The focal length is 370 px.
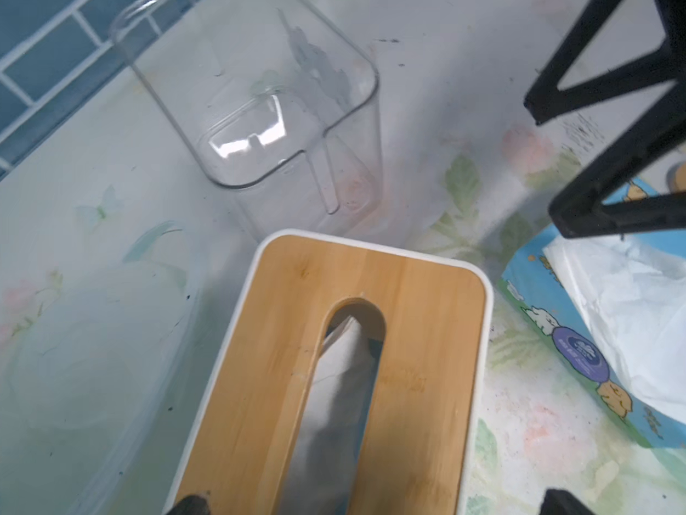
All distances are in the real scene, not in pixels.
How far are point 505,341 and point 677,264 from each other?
0.354ft

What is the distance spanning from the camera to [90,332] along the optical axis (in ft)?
1.03

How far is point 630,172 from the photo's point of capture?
0.10 meters

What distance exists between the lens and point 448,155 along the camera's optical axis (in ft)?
1.06

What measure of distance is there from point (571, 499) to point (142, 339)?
1.009 ft

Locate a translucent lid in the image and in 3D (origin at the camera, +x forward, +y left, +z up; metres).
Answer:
(88, 365), at (0.302, 0.196, -0.080)

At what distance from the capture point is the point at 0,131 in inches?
16.01

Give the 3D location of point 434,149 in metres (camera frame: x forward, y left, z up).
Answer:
(0.327, -0.082, 0.088)

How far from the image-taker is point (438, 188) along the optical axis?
1.019 ft

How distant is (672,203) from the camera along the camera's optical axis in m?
0.10

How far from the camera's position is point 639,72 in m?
0.16

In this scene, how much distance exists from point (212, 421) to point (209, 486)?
0.02m

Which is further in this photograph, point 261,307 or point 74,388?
point 74,388

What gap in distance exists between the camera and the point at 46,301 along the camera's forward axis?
33.2cm

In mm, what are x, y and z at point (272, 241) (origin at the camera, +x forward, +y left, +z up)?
(194, 35, 7)

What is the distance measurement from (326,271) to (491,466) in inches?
6.47

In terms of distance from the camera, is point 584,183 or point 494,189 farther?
point 494,189

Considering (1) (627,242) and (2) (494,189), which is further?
(2) (494,189)
